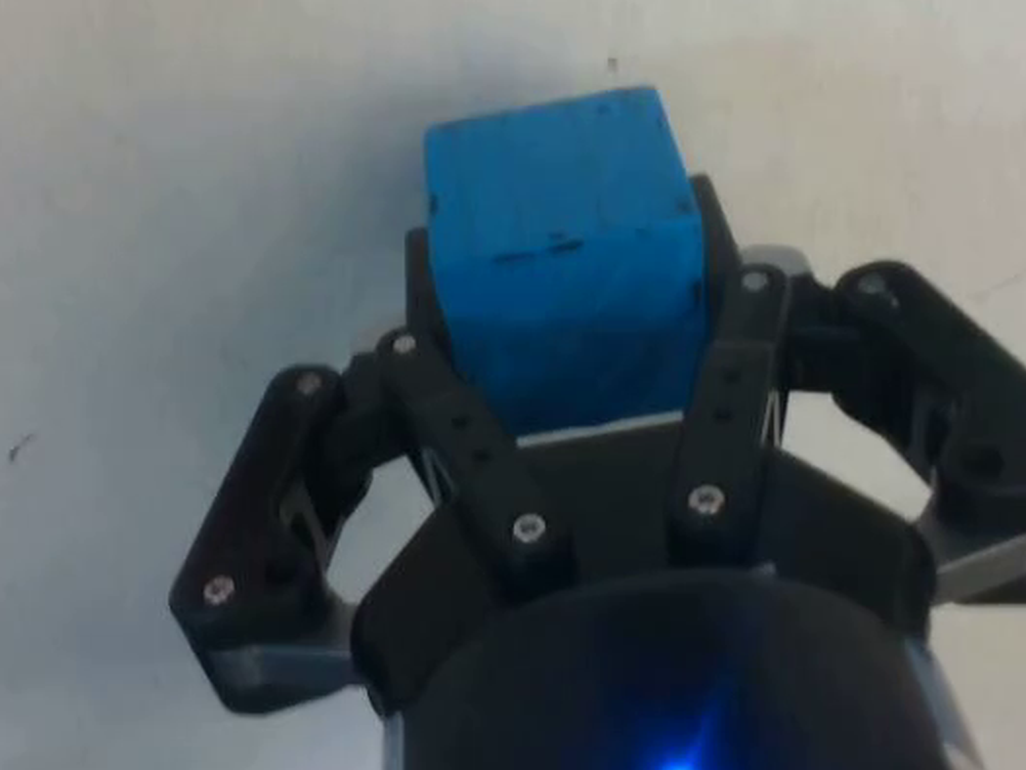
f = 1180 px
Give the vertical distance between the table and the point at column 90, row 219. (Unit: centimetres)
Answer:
0.0
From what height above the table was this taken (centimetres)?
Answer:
27.7
